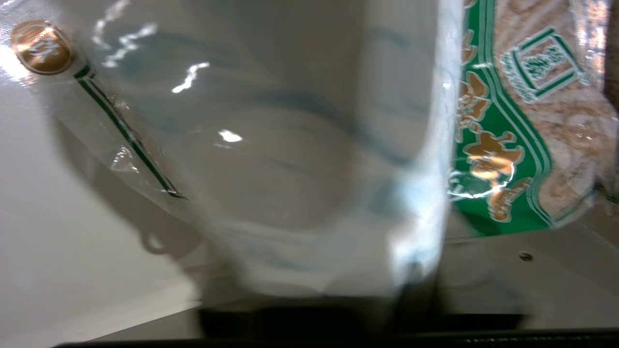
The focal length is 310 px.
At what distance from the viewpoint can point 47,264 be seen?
0.214 metres

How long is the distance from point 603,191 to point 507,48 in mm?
100

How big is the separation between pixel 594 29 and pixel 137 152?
0.737 ft

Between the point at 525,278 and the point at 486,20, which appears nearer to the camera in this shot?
the point at 486,20

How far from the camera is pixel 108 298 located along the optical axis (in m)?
0.232

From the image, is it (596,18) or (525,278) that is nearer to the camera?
(596,18)

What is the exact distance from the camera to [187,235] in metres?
0.212

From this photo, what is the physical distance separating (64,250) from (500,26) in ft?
0.958

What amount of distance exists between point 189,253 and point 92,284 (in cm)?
7.9

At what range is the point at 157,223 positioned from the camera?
20.8 cm

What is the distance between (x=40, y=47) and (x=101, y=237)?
0.131m

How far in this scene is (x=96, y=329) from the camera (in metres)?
0.242

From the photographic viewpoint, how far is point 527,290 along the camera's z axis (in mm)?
192

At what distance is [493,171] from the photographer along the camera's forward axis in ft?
0.483

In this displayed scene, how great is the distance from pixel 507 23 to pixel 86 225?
0.270m

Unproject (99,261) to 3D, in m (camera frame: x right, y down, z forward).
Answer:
(-0.150, 0.061, 0.218)

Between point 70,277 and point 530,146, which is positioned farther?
point 70,277

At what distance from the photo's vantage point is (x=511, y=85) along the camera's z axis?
0.146 metres

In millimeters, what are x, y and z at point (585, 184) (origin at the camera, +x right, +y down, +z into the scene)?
(146, 5, 163)

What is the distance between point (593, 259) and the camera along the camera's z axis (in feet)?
0.637

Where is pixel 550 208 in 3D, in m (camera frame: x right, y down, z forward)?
(0.127, 0.017, 0.162)
